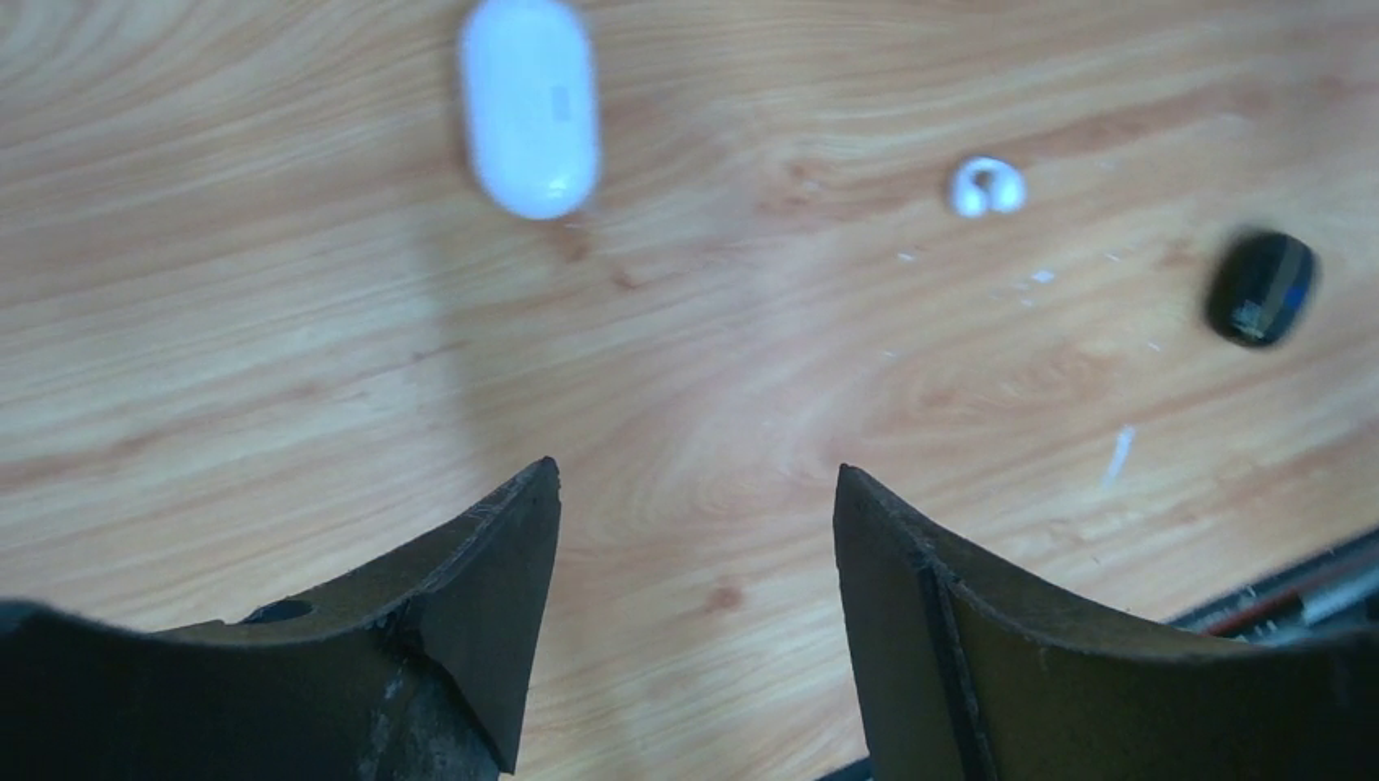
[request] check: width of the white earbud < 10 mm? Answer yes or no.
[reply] no
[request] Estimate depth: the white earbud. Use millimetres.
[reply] It's 283 mm away.
